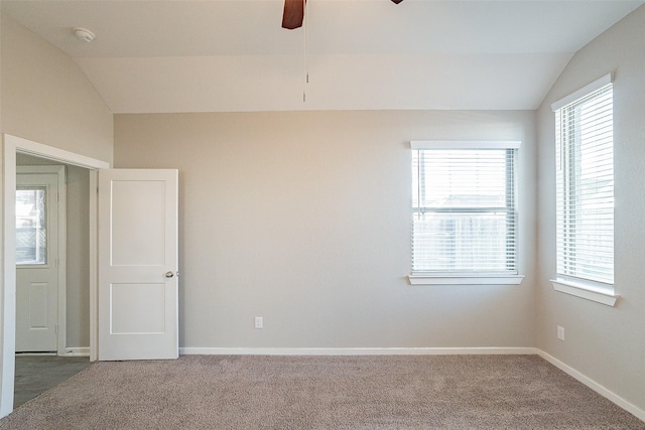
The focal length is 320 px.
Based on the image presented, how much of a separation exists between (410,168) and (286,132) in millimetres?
1379

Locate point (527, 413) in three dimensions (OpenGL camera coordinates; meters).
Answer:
(1.51, -1.46, -2.39)

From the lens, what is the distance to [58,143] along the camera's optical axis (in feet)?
9.22

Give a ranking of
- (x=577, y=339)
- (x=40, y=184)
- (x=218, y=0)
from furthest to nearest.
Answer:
1. (x=40, y=184)
2. (x=577, y=339)
3. (x=218, y=0)

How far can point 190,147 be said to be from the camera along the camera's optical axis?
11.5ft

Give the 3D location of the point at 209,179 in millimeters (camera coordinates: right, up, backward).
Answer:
(-1221, 380, -3498)

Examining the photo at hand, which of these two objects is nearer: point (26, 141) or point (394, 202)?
point (26, 141)

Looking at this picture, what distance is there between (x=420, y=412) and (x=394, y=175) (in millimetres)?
2156

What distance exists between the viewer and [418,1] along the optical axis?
244cm

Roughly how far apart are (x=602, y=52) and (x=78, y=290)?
18.0 feet

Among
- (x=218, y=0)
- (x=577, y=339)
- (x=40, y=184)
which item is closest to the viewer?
(x=218, y=0)

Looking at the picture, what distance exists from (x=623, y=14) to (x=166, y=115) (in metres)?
4.11

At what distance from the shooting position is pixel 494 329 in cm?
344

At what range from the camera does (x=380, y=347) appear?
3.43 metres

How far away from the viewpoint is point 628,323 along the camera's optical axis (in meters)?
2.41

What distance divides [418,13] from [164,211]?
9.67 feet

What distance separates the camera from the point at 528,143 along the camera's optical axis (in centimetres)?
345

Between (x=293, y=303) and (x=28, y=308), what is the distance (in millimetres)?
2954

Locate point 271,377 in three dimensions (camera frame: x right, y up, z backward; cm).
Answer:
(-46, -147, -295)

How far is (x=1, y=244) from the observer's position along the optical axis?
2307mm

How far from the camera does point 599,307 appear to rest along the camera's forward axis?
2.66 m

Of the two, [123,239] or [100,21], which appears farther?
[123,239]
